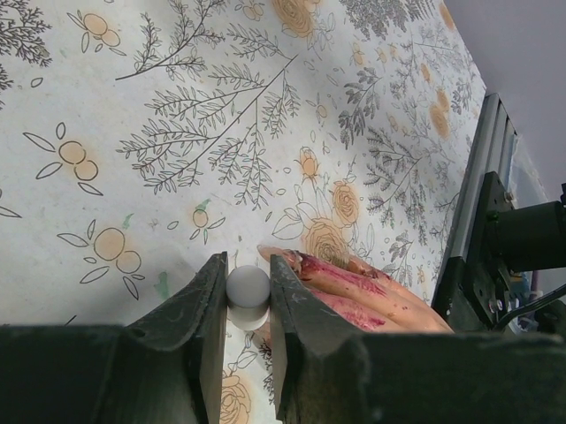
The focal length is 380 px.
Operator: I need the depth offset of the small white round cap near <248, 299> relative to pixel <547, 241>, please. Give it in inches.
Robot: -9.4 inches
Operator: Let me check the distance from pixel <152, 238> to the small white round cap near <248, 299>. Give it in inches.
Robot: 2.1 inches
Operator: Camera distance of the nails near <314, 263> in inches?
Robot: 7.7 inches
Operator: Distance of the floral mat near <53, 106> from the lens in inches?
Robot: 5.3 inches
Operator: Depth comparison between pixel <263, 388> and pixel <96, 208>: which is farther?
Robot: pixel <263, 388>
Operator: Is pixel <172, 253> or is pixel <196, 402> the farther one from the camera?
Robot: pixel <172, 253>
